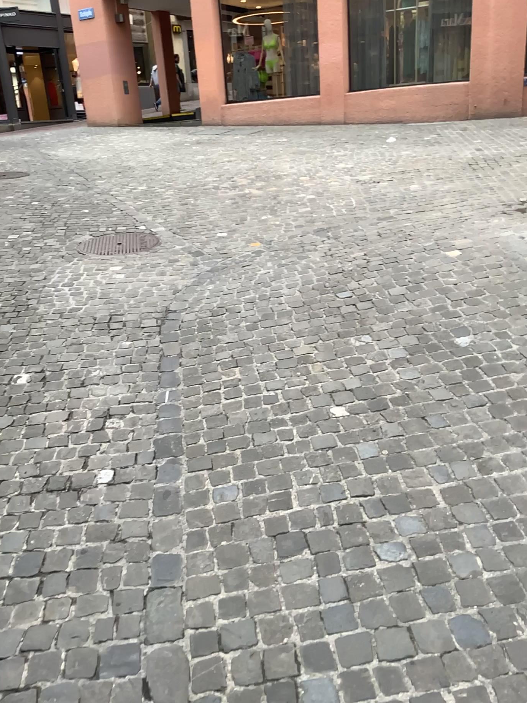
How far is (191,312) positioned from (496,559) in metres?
2.46

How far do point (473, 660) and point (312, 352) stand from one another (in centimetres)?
180

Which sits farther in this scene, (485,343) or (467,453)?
(485,343)

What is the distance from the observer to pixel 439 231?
453cm

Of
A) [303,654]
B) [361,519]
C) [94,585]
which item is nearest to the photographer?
[303,654]

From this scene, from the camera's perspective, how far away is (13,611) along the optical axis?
74.1 inches

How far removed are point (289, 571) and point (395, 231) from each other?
3329mm

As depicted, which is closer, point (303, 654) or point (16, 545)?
point (303, 654)

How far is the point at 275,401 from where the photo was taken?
285 cm

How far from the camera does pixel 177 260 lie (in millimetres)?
4779

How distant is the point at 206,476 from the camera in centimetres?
242

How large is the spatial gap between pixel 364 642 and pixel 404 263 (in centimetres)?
286

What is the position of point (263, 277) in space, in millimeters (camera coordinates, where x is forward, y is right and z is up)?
(4244, 1, 513)

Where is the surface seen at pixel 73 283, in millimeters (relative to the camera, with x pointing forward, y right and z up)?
(4455, -1389, 497)

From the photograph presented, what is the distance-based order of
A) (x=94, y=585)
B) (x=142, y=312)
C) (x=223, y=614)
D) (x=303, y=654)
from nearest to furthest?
(x=303, y=654) < (x=223, y=614) < (x=94, y=585) < (x=142, y=312)

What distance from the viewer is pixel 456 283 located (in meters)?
3.67

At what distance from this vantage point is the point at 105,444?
2648 mm

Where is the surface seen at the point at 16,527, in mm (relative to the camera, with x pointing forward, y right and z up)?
(2196, -885, -632)

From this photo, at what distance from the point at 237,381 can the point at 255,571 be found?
1229 mm

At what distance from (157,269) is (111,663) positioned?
331cm

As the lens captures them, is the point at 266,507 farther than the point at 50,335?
No

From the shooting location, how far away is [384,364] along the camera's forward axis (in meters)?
3.01

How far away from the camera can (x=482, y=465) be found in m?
2.28
